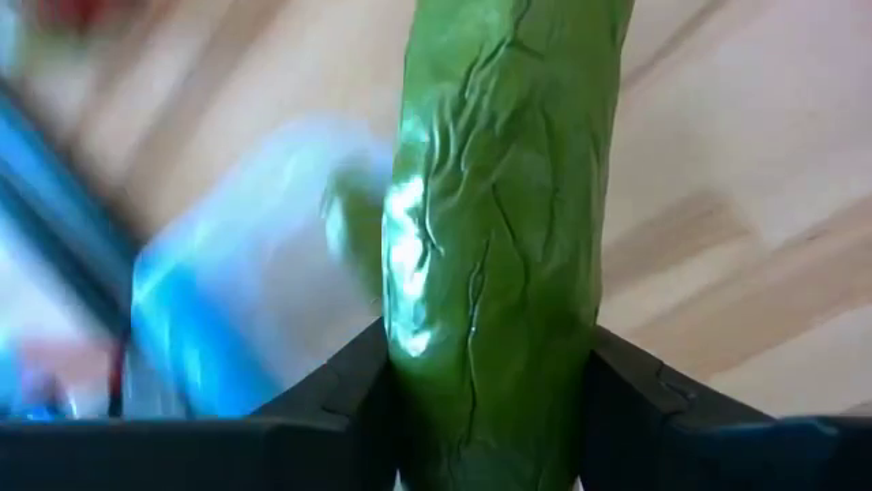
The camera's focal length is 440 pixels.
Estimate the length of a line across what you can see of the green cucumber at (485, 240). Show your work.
Actual span ≈ 3.7 cm
Opposite edges: (382, 229), (600, 254)
Span in the image = √((600 - 382)² + (254 - 229)²) = 219 px
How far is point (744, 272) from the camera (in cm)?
20.8
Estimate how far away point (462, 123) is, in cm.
6.8
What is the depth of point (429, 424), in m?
0.072
